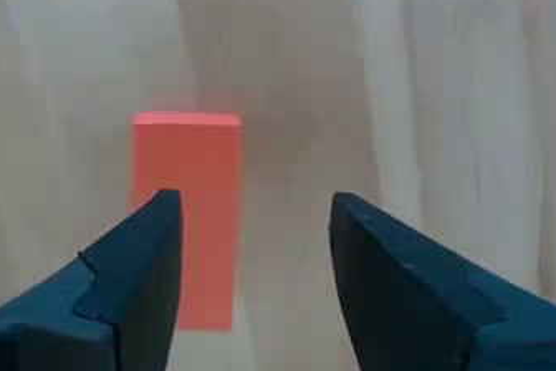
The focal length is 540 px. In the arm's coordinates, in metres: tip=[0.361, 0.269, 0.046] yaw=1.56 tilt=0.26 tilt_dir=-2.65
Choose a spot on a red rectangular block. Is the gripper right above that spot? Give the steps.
Red rectangular block: pixel (184, 148)
Going straight down, the gripper lands at: (266, 169)
Gap right in the image: about -0.021 m
Gap up in the image: about 0.009 m
Image right, in the arm's axes = (cos(yaw), sin(yaw)) = (cos(1.56), sin(1.56)) = (0.011, 1.000)
Image up, in the arm's axes = (-sin(yaw), cos(yaw)) = (-1.000, 0.011)
Move = gap right * image right + gap up * image up = -0.021 * (0.011, 1.000) + 0.009 * (-1.000, 0.011) = (-0.009, -0.021) m
Target = tip + move = (0.361, 0.269) + (-0.009, -0.021) = (0.352, 0.248) m
Length of the move = sqrt((-0.009)^2 + (-0.021)^2) = 0.023 m
Lined up (within 0.02 m)? 0.023 >= 0.02, so no
